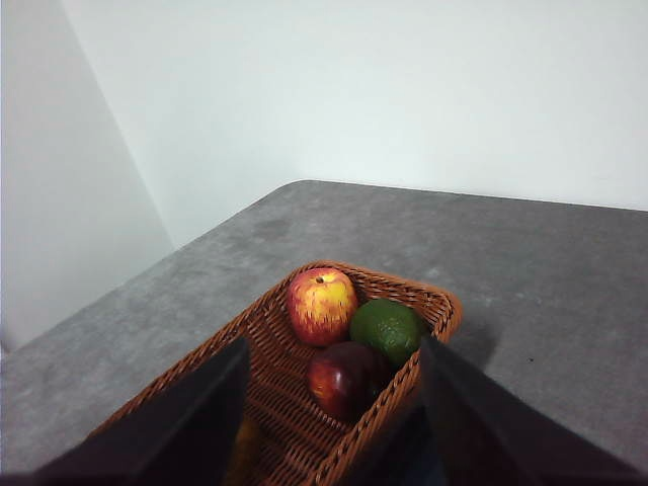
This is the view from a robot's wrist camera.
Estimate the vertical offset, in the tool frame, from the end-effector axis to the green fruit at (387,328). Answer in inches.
down by 5.2

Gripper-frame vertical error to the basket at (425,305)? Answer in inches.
down by 5.0

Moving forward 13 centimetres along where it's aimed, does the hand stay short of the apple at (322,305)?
yes

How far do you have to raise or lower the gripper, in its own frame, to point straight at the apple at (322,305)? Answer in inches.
down by 5.3

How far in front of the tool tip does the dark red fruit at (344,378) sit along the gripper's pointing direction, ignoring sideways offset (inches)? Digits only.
7.0

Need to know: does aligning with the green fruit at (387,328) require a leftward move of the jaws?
no

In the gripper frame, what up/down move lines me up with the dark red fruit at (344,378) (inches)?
down by 5.8

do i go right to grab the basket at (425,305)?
yes

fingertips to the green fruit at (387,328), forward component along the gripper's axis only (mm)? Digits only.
224

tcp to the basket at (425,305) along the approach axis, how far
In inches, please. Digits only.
10.0

